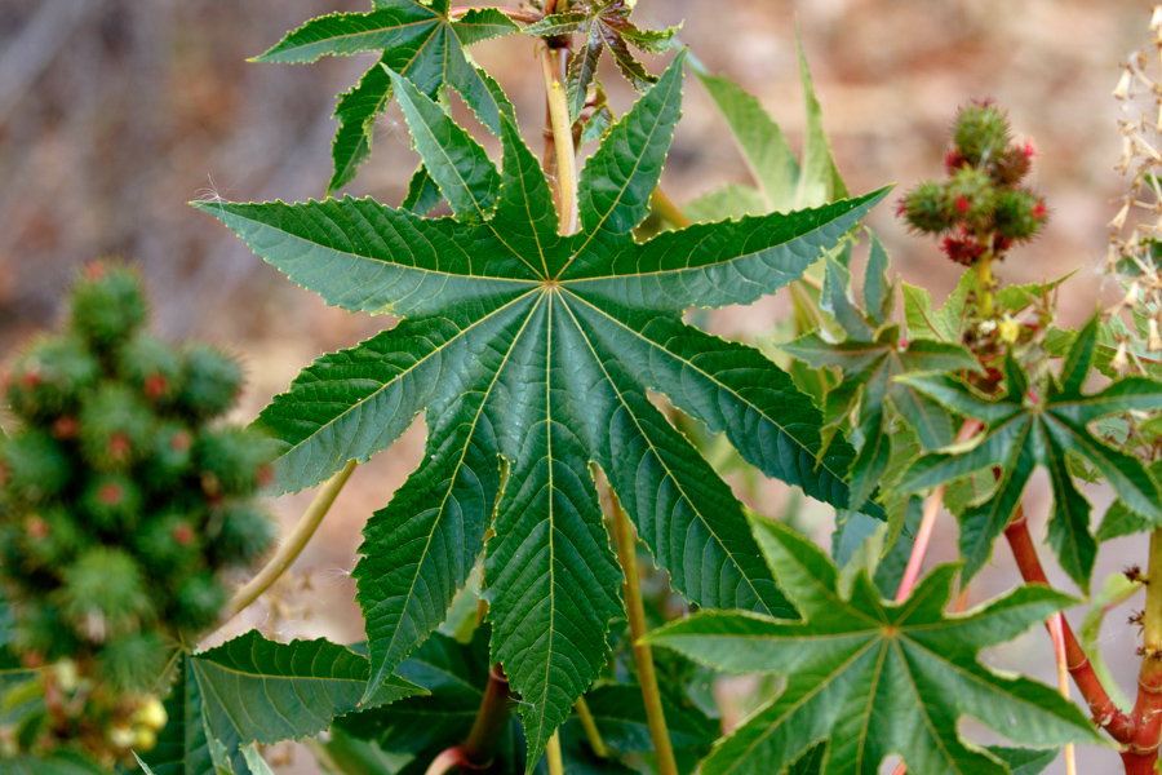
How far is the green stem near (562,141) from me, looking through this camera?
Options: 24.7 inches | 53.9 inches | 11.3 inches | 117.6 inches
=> 24.7 inches
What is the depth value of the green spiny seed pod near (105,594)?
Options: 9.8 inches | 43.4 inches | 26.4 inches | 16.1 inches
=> 16.1 inches
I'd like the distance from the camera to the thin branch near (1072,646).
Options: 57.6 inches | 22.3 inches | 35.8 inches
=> 22.3 inches
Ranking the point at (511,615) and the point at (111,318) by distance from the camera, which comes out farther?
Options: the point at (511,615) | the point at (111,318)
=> the point at (511,615)
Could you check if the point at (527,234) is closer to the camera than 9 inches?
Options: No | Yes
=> No
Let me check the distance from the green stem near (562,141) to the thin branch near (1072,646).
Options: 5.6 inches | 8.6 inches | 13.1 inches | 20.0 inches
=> 13.1 inches
